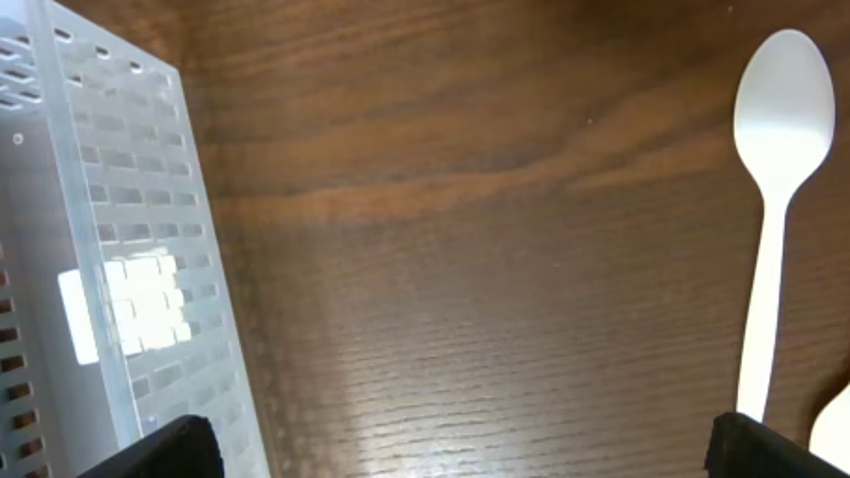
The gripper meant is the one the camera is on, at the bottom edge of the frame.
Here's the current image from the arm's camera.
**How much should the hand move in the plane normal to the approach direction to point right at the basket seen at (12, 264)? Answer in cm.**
Left by 21.1 centimeters / down by 5.7 centimeters.

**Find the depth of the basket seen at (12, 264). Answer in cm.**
28.6 centimeters.

